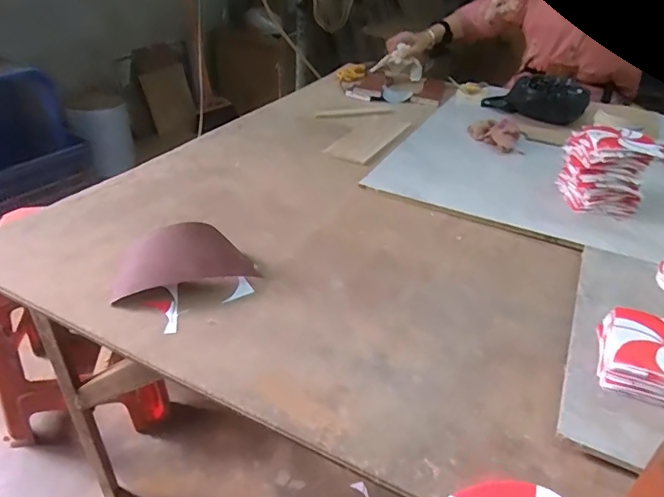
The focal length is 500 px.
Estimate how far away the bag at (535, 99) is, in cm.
122.7
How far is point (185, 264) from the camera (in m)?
0.635
